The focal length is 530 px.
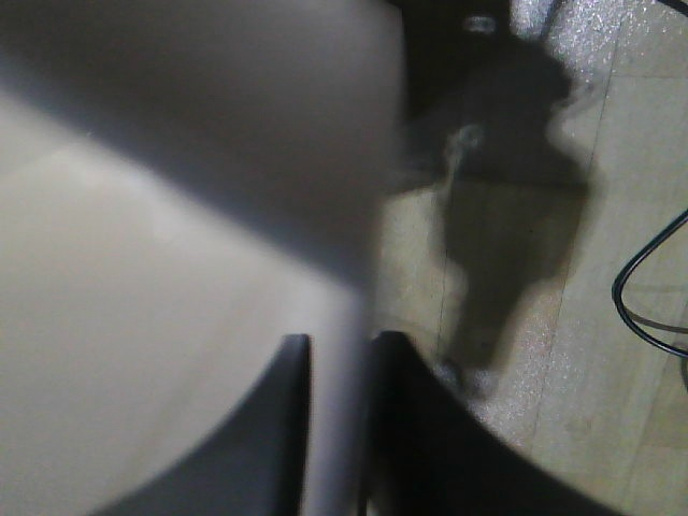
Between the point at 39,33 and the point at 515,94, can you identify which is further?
the point at 515,94

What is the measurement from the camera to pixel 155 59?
21.3cm

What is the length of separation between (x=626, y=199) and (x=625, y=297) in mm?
121

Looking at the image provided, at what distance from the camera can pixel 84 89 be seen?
23.5 cm

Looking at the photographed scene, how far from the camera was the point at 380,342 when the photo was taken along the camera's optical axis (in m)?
0.11

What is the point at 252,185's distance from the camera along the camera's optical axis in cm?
23.7

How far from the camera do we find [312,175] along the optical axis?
0.21 meters

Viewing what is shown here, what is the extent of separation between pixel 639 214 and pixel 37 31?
55.9 cm

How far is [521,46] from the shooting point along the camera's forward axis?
604 mm

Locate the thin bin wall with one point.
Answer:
[334, 430]

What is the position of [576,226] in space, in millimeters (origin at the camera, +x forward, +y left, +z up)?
(581, -252, 15)

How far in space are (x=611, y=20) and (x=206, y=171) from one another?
527 mm

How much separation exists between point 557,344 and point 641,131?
262 millimetres

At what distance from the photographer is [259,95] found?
0.21m

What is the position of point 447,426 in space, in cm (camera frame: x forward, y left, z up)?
(7.8, -1.5, -2.7)

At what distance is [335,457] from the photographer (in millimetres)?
147

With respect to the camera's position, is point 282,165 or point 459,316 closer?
point 282,165

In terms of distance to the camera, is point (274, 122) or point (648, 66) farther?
point (648, 66)
